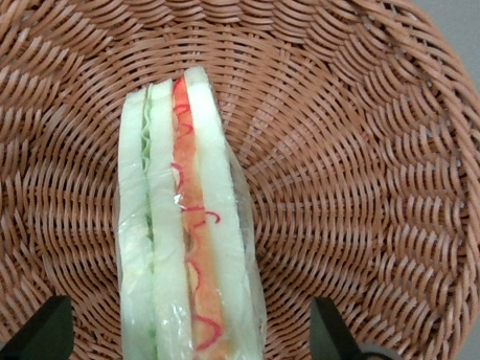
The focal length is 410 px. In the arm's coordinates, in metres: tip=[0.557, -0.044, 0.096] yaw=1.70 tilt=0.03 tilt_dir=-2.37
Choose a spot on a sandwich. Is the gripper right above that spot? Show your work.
Sandwich: pixel (188, 252)
Going straight down, the gripper lands at: (194, 303)
Offset right in the image ≈ -0.001 m
Offset up in the image ≈ 0.025 m
Image right, in the arm's axes = (cos(yaw), sin(yaw)) = (cos(1.70), sin(1.70)) = (-0.129, 0.992)
Image up, in the arm's axes = (-sin(yaw), cos(yaw)) = (-0.992, -0.129)
Move = offset right * image right + offset up * image up = -0.001 * (-0.129, 0.992) + 0.025 * (-0.992, -0.129) = (-0.025, -0.004) m
New position = tip + move = (0.557, -0.044) + (-0.025, -0.004) = (0.532, -0.048) m
Length of the move = sqrt((-0.025)^2 + (-0.004)^2) = 0.025 m
Lined up (within 0.02 m)? 0.025 >= 0.02, so no
